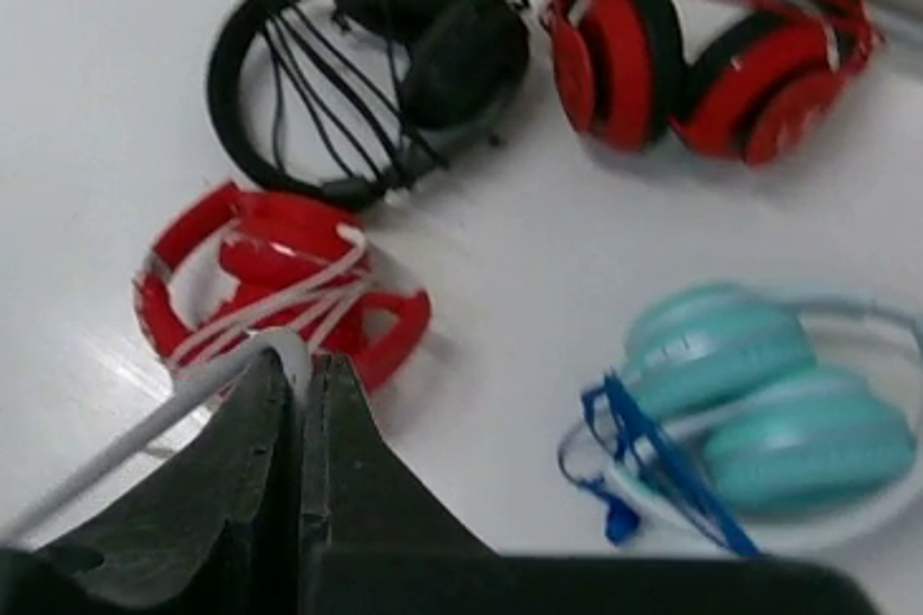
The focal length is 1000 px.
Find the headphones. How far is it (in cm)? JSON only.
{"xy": [772, 74], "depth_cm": 48.3}
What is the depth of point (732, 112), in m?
0.49
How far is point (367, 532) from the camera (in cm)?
8.0
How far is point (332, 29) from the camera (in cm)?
63.7
